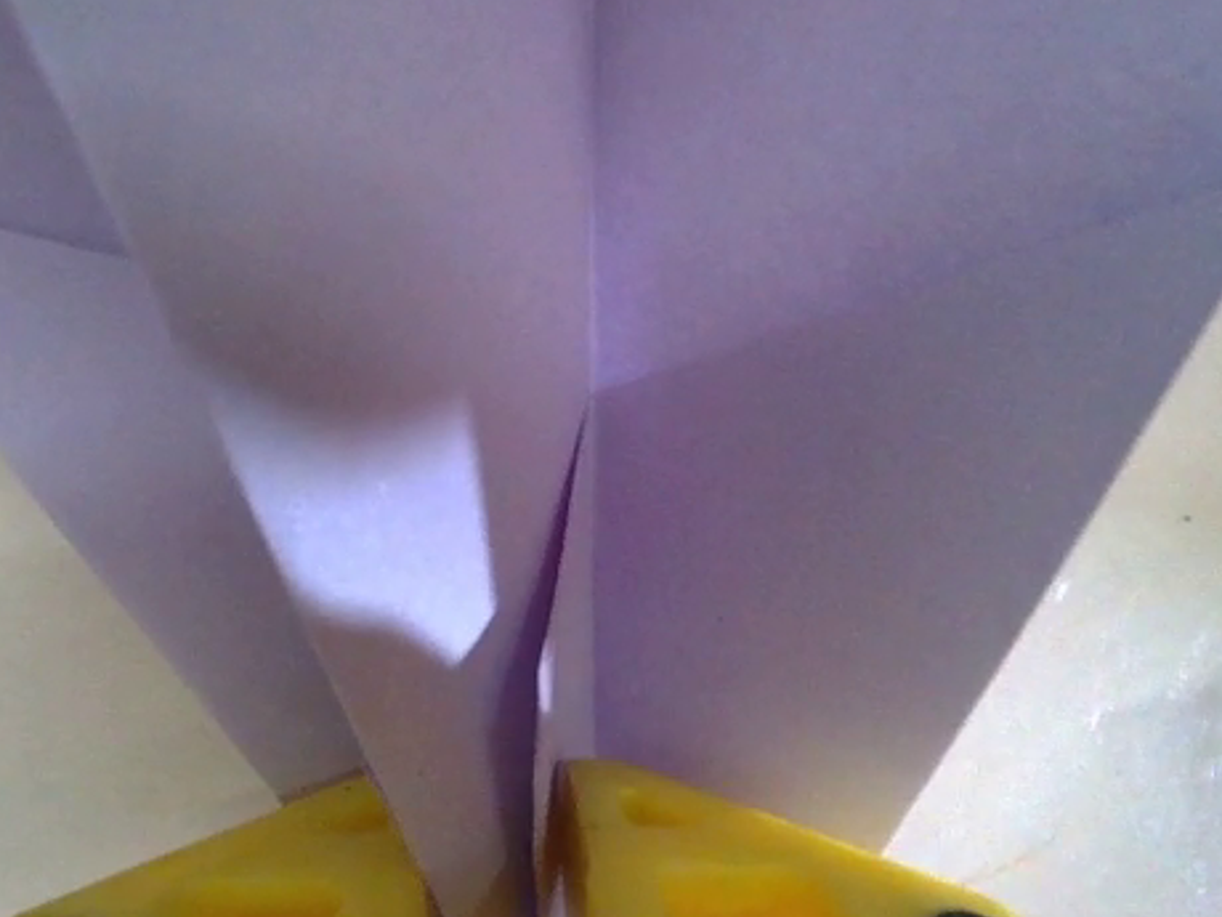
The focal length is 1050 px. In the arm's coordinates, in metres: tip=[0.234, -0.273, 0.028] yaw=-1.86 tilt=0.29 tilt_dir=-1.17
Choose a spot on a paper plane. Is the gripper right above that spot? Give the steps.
Paper plane: at (543, 317)
Going straight down, the gripper lands at: (507, 812)
Gap right in the picture ≈ 0.006 m
Gap up in the picture ≈ 0.044 m
Picture right, in the arm's axes = (cos(yaw), sin(yaw)) = (cos(-1.86), sin(-1.86)) = (-0.285, -0.958)
Picture up, in the arm's axes = (-sin(yaw), cos(yaw)) = (0.958, -0.285)
Move = gap right · picture right + gap up · picture up = 0.006 · (-0.285, -0.958) + 0.044 · (0.958, -0.285) = (0.040, -0.018) m
New position = tip + move = (0.234, -0.273) + (0.040, -0.018) = (0.274, -0.291) m
Distance to move = √(0.040² + (-0.018)²) = 0.044 m
Lined up (within 0.02 m)? 0.044 ≥ 0.02, so no
